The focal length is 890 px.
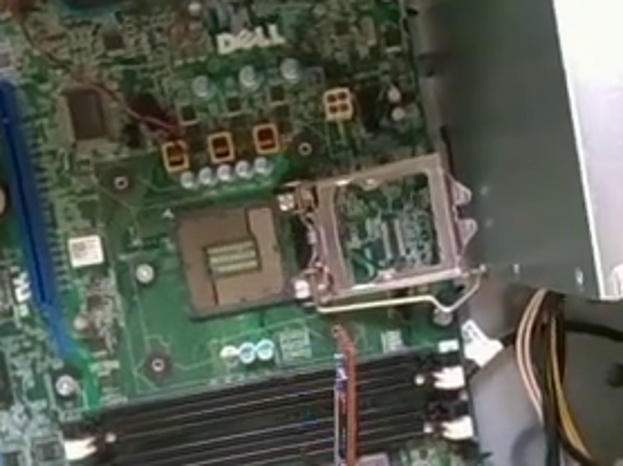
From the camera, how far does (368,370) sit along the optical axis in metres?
0.355

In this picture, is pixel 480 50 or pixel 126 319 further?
pixel 126 319

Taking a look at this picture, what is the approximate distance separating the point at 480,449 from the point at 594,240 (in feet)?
0.549

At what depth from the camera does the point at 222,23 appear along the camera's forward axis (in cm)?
35.9

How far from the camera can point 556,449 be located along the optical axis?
362 millimetres

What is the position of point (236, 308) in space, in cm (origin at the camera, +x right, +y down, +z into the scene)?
(-3.0, 3.1, 35.5)

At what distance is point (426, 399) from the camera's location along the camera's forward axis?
35.6cm

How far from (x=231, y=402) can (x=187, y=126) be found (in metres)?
0.112

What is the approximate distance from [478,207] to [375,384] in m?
0.082

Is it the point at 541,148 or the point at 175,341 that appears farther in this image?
the point at 175,341

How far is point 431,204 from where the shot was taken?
360mm

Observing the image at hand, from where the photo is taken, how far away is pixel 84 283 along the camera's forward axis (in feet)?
1.167

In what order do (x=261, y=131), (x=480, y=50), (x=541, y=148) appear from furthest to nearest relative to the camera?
(x=261, y=131) → (x=480, y=50) → (x=541, y=148)

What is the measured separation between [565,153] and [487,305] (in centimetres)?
15.0

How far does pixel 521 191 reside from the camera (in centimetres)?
27.5

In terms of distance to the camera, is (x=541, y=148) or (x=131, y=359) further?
(x=131, y=359)

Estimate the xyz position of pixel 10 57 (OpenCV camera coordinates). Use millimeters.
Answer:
(-119, -69, 354)

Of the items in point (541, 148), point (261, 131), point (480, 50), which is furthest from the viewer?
point (261, 131)

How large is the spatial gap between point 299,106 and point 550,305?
12.8 centimetres

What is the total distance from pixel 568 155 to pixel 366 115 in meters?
0.140

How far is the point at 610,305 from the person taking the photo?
1.235 ft

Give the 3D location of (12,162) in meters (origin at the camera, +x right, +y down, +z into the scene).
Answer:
(-0.117, -0.027, 0.346)

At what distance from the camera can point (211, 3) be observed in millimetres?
359
